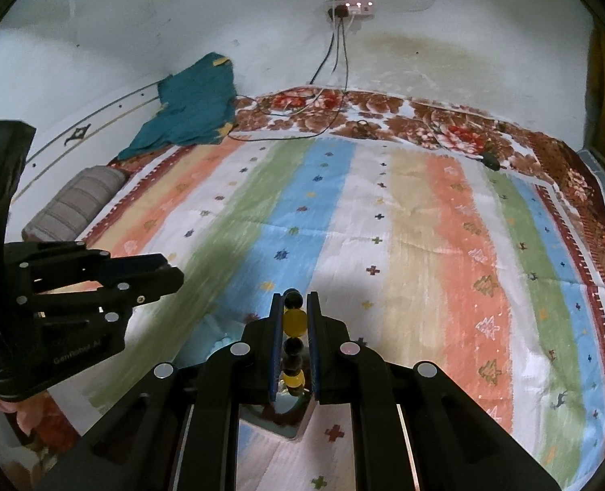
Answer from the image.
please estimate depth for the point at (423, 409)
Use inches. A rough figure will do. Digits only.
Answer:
2
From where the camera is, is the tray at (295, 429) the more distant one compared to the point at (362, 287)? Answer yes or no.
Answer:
No
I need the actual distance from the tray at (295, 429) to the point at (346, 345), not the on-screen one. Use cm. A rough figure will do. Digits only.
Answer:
20
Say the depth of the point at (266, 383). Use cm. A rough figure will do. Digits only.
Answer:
7
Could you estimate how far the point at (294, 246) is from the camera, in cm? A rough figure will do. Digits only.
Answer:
40
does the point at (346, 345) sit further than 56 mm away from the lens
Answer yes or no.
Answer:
Yes
